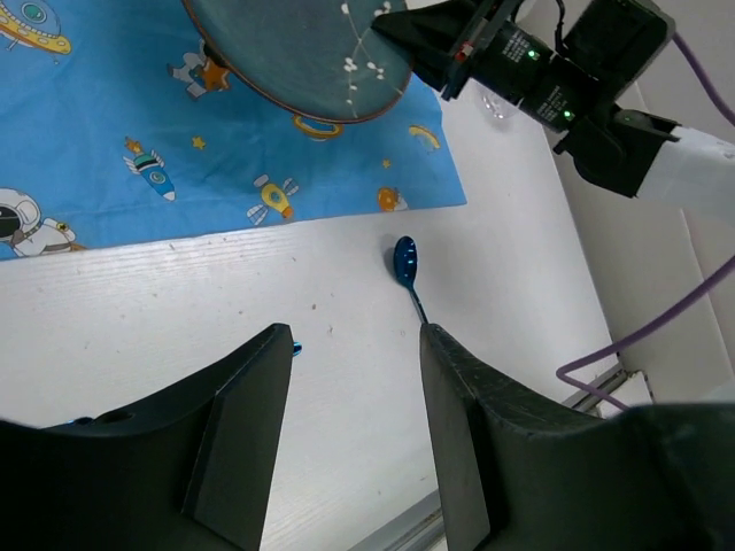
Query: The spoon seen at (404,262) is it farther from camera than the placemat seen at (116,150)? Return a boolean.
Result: True
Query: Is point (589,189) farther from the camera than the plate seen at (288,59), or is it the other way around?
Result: Point (589,189)
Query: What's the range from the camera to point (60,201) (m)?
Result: About 0.305 m
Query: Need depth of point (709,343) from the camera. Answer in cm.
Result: About 71.9 cm
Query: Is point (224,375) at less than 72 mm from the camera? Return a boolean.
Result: False
